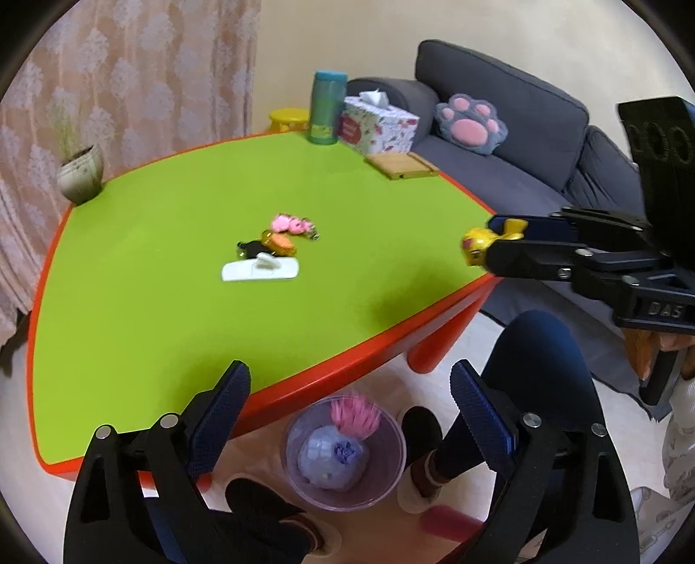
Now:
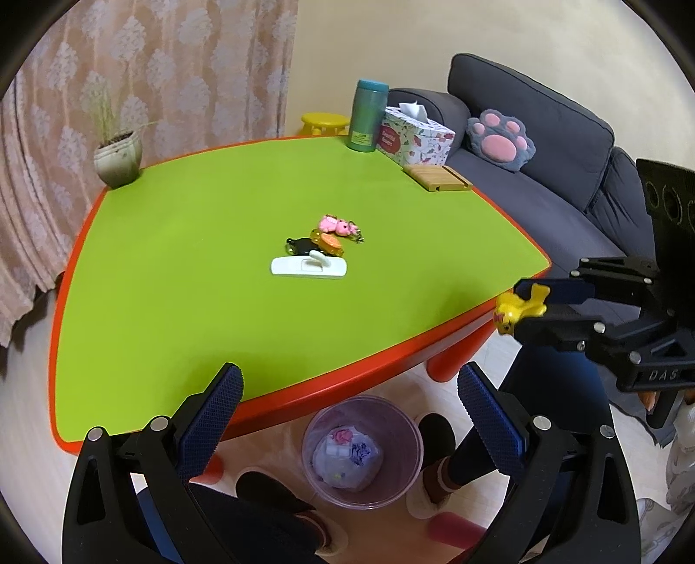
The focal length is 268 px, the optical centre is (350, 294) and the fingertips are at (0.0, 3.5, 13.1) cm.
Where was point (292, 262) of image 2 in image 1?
[243, 266]
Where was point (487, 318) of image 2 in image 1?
[466, 303]
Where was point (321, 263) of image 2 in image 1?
[271, 266]
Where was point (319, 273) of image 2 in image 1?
[270, 276]
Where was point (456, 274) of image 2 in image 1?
[422, 262]
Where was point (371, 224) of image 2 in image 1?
[329, 219]
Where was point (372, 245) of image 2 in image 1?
[329, 240]
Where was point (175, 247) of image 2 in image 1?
[134, 260]
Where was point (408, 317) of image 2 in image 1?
[372, 310]
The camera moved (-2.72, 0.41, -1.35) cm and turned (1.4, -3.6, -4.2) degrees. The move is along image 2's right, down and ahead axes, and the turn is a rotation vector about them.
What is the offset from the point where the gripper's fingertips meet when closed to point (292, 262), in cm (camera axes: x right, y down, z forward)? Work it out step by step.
Match in image 1: (243, 266)
Lens distortion: too large to triangulate
Estimated depth ≈ 25.9 cm
Right of the camera ≈ -5.8 cm
Down from the camera ≈ -3.2 cm
Offset = (right, down, depth) - fingertips = (-5.8, -3.2, 25.9) - (0.0, 3.5, 13.1) = (-5.8, -6.7, 12.8) cm
Between the fingers? no
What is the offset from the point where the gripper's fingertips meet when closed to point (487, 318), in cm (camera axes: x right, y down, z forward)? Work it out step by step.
Match in image 1: (466, 303)
Lens distortion: too large to triangulate
Estimated depth ≈ 29.1 cm
Right of the camera ≈ 16.4 cm
Down from the camera ≈ 3.0 cm
Offset = (right, down, depth) - fingertips = (16.4, 3.0, 29.1) - (0.0, 3.5, 13.1) = (16.4, -0.5, 16.0) cm
Between the fingers? no
